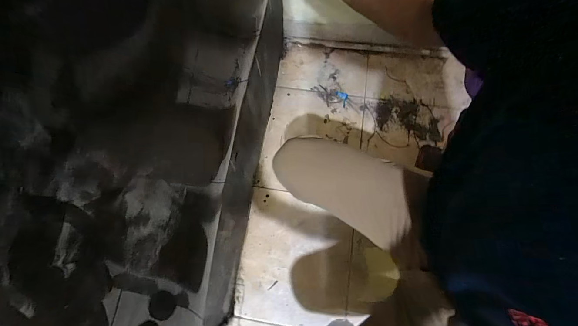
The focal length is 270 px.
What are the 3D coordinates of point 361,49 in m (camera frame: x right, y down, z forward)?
(0.292, -0.455, 1.071)

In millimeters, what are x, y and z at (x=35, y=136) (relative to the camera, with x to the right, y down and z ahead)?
(-153, -16, 160)

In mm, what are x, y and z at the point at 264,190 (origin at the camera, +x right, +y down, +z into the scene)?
(-83, 93, 912)

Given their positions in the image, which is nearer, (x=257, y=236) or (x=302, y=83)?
(x=257, y=236)

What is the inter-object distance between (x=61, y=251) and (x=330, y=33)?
1079mm

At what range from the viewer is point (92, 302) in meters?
0.22

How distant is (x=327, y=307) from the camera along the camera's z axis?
0.80 m

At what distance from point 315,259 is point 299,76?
673mm

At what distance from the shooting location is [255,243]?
85.1cm

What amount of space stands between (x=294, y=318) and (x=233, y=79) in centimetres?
94.9

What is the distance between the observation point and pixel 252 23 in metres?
1.12

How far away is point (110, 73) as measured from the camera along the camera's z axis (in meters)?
1.13

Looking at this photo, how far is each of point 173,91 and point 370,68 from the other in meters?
0.89

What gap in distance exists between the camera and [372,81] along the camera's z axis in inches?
40.64

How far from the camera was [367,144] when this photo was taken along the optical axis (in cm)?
95.1

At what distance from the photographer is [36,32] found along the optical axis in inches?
37.25

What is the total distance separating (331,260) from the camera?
0.83 meters

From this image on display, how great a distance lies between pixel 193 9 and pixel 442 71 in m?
1.00

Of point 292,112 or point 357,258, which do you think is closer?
point 357,258

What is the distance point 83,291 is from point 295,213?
70.1cm

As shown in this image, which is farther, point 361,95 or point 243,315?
point 361,95
